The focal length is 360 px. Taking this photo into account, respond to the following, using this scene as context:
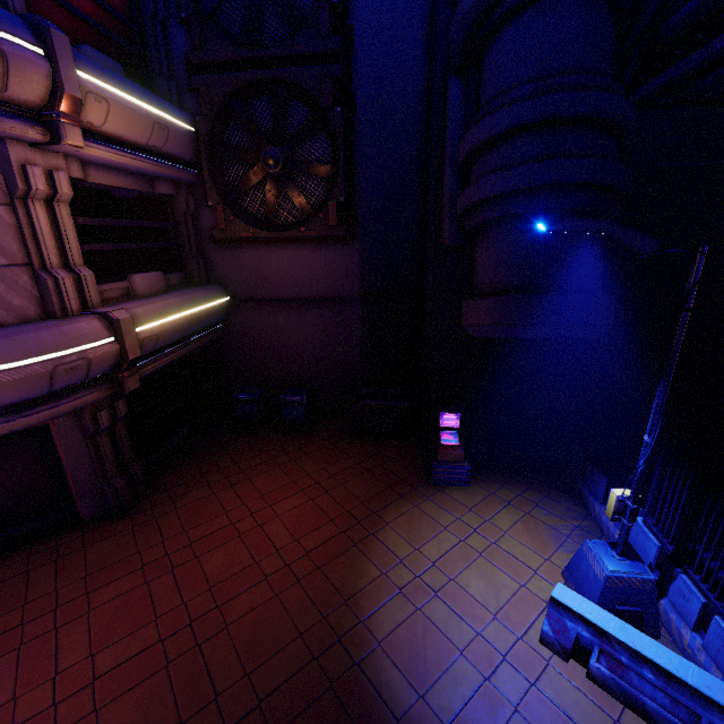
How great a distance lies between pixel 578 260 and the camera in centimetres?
592

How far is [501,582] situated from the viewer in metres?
6.60

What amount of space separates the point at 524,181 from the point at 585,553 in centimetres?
623

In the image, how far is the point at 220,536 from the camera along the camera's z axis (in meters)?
7.75

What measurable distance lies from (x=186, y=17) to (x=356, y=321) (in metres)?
8.78

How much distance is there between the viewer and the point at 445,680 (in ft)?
16.9

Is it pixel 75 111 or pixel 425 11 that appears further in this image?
pixel 425 11

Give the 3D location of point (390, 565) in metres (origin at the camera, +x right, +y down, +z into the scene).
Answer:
(0.56, 3.92, 6.99)

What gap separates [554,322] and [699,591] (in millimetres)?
4409

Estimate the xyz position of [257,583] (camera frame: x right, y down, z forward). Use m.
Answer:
(-1.93, 4.08, 6.68)

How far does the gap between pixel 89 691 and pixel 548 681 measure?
648 centimetres

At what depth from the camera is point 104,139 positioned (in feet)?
24.7

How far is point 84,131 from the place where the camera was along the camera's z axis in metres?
7.04

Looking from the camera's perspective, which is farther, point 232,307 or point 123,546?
point 232,307

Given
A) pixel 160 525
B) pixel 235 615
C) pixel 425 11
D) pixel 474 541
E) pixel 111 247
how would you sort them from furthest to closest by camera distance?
pixel 425 11
pixel 111 247
pixel 160 525
pixel 474 541
pixel 235 615

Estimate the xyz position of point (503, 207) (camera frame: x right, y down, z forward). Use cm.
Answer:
(237, -258, 605)

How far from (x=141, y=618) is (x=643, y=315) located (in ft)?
39.0

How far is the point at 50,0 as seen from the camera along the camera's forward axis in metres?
7.12

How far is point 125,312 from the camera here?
7.49m

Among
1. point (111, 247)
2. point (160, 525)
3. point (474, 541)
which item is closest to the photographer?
point (474, 541)

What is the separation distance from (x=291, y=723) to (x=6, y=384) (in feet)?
21.4

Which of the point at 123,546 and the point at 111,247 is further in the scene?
the point at 111,247

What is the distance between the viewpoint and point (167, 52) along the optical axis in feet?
32.8
